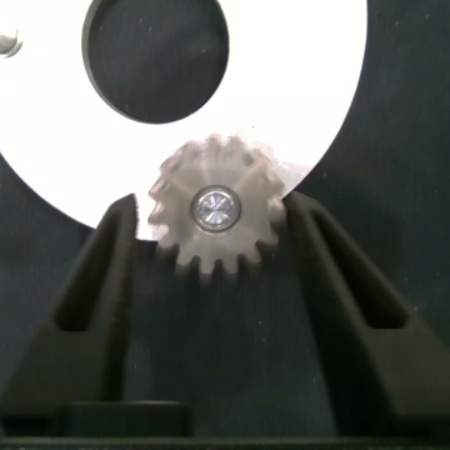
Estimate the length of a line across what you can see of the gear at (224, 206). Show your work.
Real size ≈ 3.5 cm
Edges: (155, 206), (283, 206)
Size in pixels = 283 - 155 = 128 px
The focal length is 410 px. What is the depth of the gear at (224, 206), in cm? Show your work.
Depth = focal length * real size / size in pixels = 410 * 3.5 / 128 = 11.2 cm
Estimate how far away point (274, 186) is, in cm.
11.1
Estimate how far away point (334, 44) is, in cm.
13.1
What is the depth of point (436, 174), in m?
0.145
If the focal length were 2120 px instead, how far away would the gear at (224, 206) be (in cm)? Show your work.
Depth = focal length * real size / size in pixels = 2120 * 3.5 / 128 = 58.0 cm
